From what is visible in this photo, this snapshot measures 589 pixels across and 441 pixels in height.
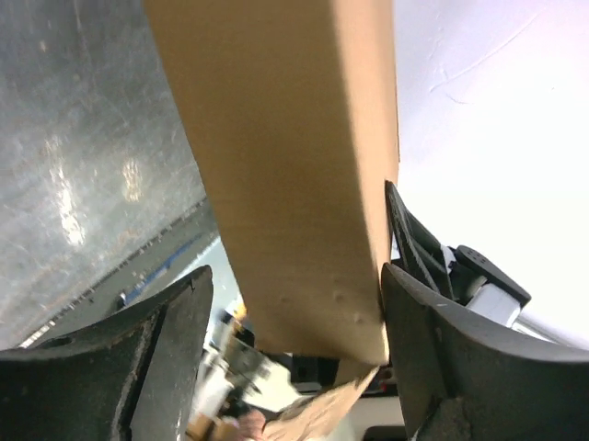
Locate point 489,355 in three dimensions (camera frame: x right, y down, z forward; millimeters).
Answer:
(34, 24, 63)

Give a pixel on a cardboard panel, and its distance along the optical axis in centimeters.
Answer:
(285, 165), 10.7 centimeters

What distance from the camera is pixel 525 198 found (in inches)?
28.23

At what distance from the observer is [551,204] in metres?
0.698

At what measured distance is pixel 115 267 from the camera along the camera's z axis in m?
0.349

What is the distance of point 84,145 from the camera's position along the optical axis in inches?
9.31

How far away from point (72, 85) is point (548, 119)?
0.709 meters

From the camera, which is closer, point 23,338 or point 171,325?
point 171,325

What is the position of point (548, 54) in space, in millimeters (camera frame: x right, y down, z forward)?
(403, -272, 581)

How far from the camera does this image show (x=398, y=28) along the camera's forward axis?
0.657 meters

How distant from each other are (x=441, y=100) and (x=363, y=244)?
67.0cm

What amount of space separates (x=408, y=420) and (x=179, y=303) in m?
0.080

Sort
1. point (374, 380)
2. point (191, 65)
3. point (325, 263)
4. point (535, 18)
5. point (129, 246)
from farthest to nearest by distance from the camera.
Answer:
point (535, 18)
point (129, 246)
point (374, 380)
point (325, 263)
point (191, 65)

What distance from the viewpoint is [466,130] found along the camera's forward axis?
2.295 feet

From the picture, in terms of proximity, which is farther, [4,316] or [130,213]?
[130,213]

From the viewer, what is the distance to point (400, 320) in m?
0.118

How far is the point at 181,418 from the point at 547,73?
0.725 meters

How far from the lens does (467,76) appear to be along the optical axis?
651 millimetres
